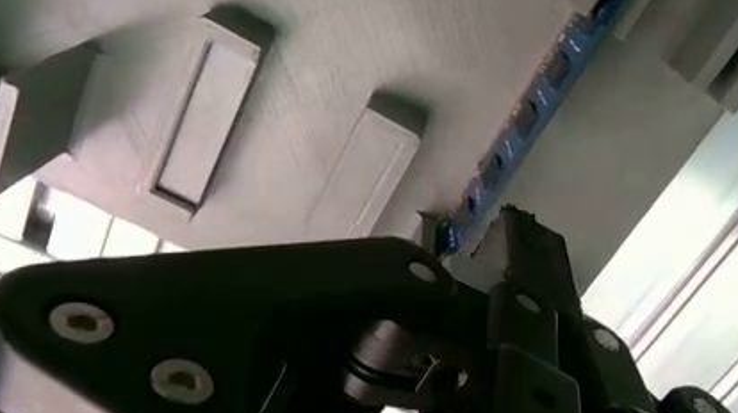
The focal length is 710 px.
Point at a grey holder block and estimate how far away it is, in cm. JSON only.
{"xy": [232, 41], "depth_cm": 18.0}
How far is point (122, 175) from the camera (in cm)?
21.1
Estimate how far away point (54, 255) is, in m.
0.233
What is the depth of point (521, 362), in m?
0.102
